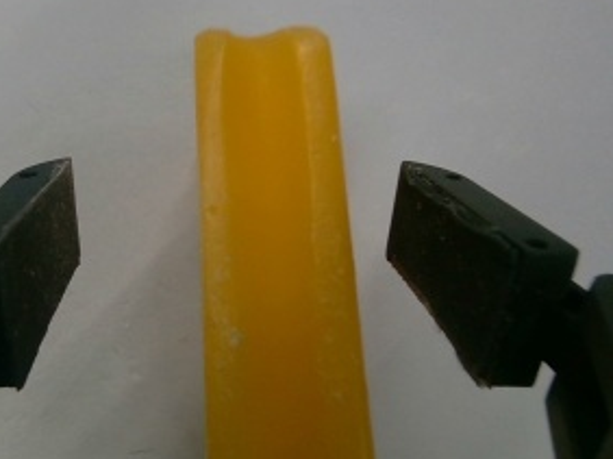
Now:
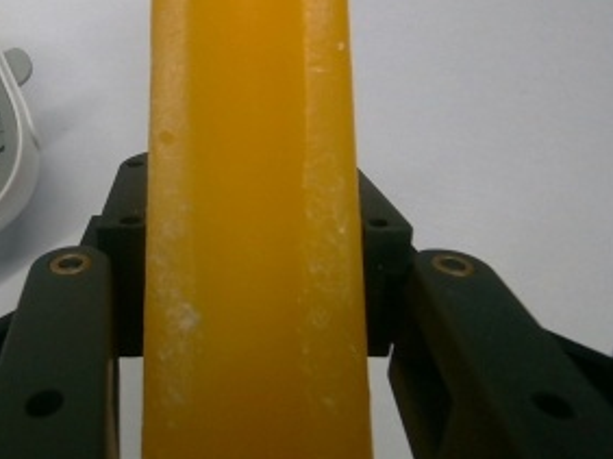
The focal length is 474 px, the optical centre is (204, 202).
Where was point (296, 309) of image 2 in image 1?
moved
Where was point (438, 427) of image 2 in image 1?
on the gripper
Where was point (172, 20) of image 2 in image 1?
moved
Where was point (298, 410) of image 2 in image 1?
moved
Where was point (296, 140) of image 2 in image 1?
moved
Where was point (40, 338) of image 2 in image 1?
on the gripper
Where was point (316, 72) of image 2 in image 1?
moved
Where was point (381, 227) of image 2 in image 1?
on the gripper
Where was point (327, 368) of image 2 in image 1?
moved
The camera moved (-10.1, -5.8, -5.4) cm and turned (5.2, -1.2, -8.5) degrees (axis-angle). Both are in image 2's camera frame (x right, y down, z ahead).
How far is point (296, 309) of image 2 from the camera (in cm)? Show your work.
Match in image 1: it moved, so can't triangulate
Depth ≈ 7.1 cm
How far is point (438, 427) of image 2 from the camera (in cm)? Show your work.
Match in image 1: it moves with the camera, so can't triangulate
Depth ≈ 6.8 cm
